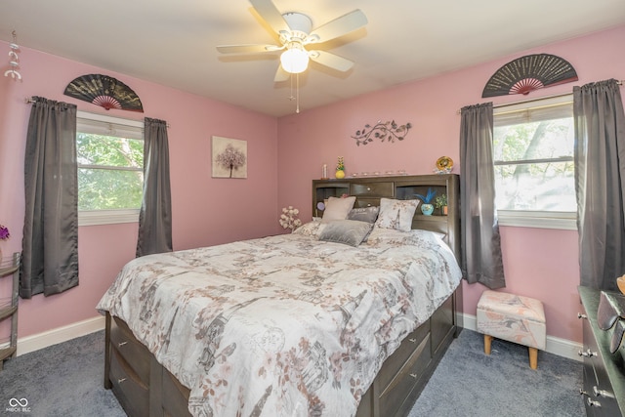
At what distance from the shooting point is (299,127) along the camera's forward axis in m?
4.28

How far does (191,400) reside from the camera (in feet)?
3.28

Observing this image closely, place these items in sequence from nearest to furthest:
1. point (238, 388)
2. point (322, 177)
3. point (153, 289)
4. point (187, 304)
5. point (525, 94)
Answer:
point (238, 388)
point (187, 304)
point (153, 289)
point (525, 94)
point (322, 177)

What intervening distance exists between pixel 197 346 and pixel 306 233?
81.2 inches

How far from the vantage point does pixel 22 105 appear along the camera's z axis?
241 centimetres

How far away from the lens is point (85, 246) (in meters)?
2.75

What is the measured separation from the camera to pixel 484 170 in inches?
103

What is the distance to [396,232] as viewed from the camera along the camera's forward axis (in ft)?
8.60

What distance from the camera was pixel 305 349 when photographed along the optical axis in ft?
3.27

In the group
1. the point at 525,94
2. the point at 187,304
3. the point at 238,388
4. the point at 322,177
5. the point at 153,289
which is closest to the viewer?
the point at 238,388

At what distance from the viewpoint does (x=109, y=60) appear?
2.61m

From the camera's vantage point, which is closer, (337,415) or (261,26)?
(337,415)

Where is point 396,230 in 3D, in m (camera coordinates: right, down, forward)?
(0.82, 0.22, 2.67)

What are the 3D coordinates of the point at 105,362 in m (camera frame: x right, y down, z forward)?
(-1.47, 1.10, 1.95)

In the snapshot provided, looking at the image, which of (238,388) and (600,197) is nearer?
(238,388)

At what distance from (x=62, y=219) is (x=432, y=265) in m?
3.32

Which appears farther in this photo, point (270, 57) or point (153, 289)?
point (270, 57)

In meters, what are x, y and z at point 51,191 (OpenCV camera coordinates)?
(-2.38, -0.15, 2.50)

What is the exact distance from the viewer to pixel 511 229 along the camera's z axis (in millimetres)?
2600

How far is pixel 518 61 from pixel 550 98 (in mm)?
454

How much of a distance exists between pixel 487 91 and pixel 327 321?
2.78 meters

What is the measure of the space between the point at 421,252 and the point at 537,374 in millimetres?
1245

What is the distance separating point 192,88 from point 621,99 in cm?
404
